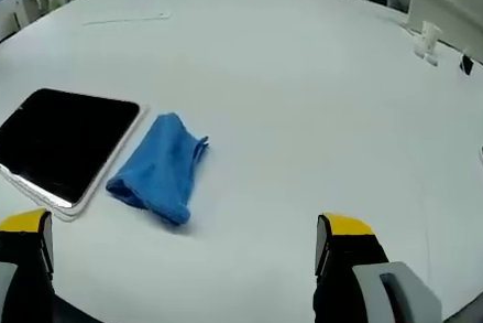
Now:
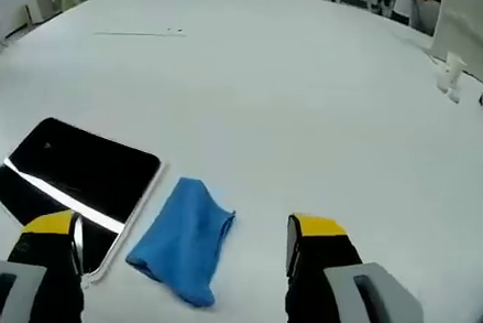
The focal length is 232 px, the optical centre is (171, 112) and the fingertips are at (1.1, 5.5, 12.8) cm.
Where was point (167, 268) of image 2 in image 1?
[143, 185]
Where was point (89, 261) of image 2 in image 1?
[71, 196]
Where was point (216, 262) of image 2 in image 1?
[191, 184]
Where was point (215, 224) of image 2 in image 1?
[187, 149]
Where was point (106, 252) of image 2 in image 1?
[86, 187]
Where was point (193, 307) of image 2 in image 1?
[169, 223]
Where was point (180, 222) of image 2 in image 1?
[156, 150]
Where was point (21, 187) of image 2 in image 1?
[12, 148]
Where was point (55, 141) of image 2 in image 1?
[46, 107]
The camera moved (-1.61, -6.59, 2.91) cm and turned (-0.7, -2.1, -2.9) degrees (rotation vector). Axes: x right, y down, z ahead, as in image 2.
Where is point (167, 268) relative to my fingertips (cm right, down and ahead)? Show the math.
In image 1: (143, 185)
Lens distortion: too large to triangulate
Estimated depth ≈ 15.6 cm
Right of the camera ≈ -0.3 cm
Down from the camera ≈ 12.5 cm
From the fingertips = (right, down, depth) - fingertips = (-0.3, 12.5, 15.6) - (1.1, 5.5, 12.8) = (-1.4, 7.0, 2.8) cm
Would closing now pinch that exact spot? no
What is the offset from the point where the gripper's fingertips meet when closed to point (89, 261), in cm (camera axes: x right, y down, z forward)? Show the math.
In image 1: (71, 196)
Lens distortion: too large to triangulate
Estimated depth ≈ 17.5 cm
Right of the camera ≈ -7.7 cm
Down from the camera ≈ 14.0 cm
From the fingertips = (right, down, depth) - fingertips = (-7.7, 14.0, 17.5) - (1.1, 5.5, 12.8) = (-8.8, 8.5, 4.7) cm
Would closing now pinch that exact spot? no
